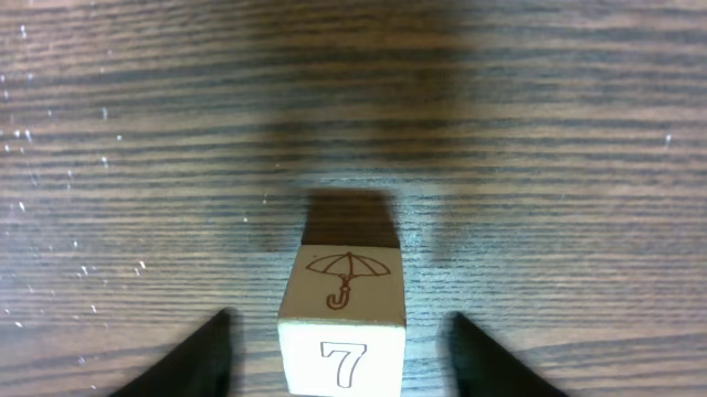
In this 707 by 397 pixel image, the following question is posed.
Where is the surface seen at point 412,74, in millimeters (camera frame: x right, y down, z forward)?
(15, -29, 84)

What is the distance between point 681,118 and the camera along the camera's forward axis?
0.084 meters

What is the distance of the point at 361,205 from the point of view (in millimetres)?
102

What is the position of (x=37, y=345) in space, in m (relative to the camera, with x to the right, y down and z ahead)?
(-0.128, 0.061, 0.145)

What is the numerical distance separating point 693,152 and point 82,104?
0.155 meters

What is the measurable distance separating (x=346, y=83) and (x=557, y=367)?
0.408 ft

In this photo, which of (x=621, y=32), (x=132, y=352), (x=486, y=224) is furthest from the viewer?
(x=132, y=352)

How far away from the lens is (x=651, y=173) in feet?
0.298

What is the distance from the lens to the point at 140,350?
14.1 cm

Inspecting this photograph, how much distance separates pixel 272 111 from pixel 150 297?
0.084 m

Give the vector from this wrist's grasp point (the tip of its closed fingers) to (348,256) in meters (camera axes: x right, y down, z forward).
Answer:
(0.000, -0.018, 0.009)

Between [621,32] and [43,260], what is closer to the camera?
[621,32]

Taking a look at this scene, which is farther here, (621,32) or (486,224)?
(486,224)

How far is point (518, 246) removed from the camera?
0.343 ft

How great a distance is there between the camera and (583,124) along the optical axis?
86 mm

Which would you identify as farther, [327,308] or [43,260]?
[43,260]

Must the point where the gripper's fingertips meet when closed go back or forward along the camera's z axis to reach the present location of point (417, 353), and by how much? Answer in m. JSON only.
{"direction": "forward", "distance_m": 0.035}

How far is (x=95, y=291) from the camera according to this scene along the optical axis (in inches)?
4.99

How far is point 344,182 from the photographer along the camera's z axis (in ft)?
0.323

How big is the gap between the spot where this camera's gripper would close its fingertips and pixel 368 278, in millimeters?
14

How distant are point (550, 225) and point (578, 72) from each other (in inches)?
1.64

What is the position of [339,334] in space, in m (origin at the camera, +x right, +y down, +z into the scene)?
(-0.002, 0.032, 0.083)

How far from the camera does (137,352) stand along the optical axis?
14.2 cm

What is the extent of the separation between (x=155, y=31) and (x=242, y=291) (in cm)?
8.1

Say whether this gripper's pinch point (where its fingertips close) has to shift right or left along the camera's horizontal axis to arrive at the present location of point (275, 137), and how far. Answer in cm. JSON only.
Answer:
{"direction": "left", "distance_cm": 1.9}

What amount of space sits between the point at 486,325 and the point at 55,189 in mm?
143

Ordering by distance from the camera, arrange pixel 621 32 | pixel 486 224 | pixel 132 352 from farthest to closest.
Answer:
pixel 132 352 → pixel 486 224 → pixel 621 32
